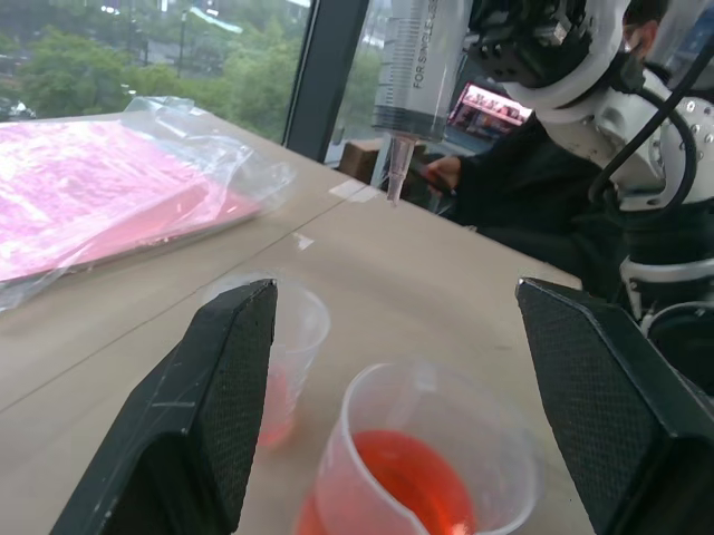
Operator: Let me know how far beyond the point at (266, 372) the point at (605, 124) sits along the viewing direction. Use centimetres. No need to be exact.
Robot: 16 cm
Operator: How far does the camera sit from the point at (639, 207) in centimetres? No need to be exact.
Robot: 28 cm
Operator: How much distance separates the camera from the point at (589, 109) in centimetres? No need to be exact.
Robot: 25 cm
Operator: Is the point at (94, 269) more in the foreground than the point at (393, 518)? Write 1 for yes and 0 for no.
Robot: 0
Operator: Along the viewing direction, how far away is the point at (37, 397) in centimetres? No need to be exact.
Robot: 26 cm
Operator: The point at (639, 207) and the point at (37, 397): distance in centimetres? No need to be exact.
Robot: 39 cm
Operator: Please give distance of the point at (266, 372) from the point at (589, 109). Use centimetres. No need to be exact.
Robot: 25 cm
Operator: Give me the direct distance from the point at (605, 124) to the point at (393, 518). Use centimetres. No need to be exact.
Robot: 24 cm
